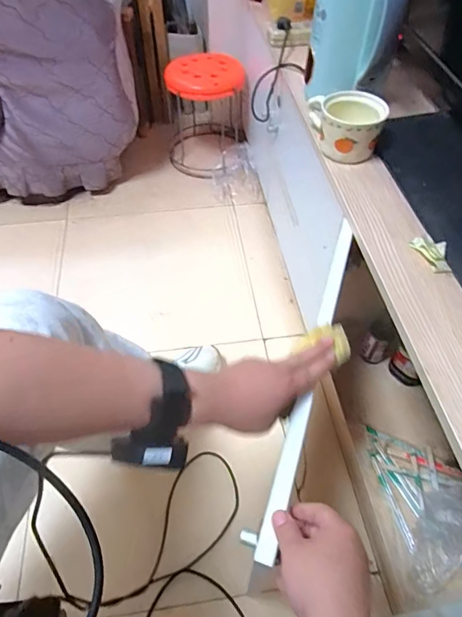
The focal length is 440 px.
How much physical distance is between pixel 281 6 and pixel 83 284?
2.947ft

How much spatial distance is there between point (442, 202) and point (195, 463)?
2.143 ft

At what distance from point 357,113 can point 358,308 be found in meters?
0.372

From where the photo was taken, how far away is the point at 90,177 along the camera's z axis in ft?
4.629

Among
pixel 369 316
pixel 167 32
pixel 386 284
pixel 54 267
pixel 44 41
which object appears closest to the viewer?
pixel 386 284

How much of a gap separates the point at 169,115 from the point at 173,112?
28 mm

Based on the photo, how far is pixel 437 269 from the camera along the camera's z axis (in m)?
0.582

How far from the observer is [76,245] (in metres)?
1.350

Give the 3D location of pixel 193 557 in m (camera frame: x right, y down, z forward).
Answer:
(-0.066, 0.441, 0.777)

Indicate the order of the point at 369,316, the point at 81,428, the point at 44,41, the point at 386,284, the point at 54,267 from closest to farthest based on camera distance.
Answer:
the point at 81,428 → the point at 386,284 → the point at 369,316 → the point at 44,41 → the point at 54,267

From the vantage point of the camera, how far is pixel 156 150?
1.655 m

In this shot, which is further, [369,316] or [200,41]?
[200,41]

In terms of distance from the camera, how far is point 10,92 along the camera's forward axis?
46.51 inches

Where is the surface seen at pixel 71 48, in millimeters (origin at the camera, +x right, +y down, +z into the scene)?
(-405, -658, 1110)

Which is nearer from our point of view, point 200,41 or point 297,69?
point 297,69

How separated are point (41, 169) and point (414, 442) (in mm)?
1279

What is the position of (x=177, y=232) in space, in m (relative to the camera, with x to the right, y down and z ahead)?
(-0.167, -0.236, 1.368)

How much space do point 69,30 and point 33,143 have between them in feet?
1.151

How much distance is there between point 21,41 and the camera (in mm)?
1101

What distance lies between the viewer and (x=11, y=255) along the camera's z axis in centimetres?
135.7

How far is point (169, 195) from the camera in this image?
1.449 metres

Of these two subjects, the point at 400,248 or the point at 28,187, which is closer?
the point at 400,248

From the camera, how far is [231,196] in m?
1.443
